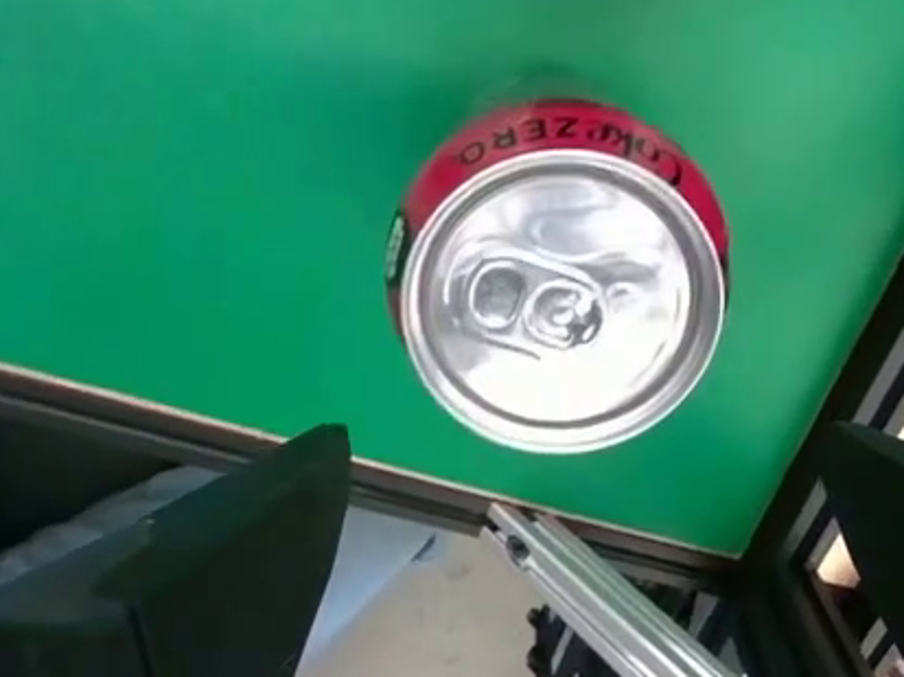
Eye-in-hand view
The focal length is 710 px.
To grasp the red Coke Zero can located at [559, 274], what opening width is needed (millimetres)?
58
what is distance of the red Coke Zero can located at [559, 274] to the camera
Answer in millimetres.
121
